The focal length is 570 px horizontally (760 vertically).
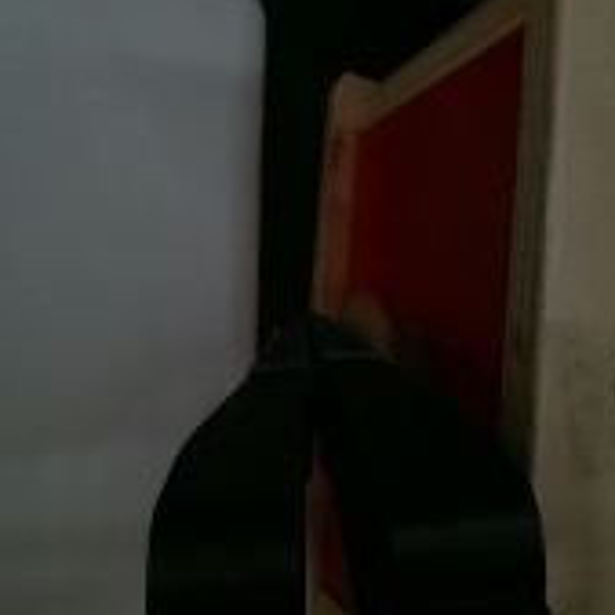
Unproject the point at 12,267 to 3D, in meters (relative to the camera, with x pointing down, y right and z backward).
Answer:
(-0.009, -0.093, -0.175)

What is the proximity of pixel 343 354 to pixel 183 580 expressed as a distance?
0.187 ft

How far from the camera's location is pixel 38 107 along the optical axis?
7.04 inches

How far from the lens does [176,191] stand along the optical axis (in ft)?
0.64

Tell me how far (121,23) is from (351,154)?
0.09 m

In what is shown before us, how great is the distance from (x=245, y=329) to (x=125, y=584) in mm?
75

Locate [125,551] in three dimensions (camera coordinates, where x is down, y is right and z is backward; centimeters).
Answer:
(6.0, -6.0, -18.6)

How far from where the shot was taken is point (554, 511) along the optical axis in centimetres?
10.8

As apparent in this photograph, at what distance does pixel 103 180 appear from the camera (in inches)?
7.34

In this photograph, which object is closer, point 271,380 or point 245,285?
point 271,380

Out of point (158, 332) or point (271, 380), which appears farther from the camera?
point (158, 332)

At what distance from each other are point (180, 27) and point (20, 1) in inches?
2.06

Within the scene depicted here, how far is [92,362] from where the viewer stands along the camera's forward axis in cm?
18.4

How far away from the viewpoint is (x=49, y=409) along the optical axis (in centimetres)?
17.8

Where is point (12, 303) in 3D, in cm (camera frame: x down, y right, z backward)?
(-0.1, -9.3, -17.5)

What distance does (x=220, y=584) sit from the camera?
7.1cm

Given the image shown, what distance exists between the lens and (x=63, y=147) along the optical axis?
182 mm

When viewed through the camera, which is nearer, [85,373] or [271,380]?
[271,380]

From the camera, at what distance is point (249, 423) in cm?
9.3

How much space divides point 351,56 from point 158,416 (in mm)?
127

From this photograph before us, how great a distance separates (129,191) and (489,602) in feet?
0.51
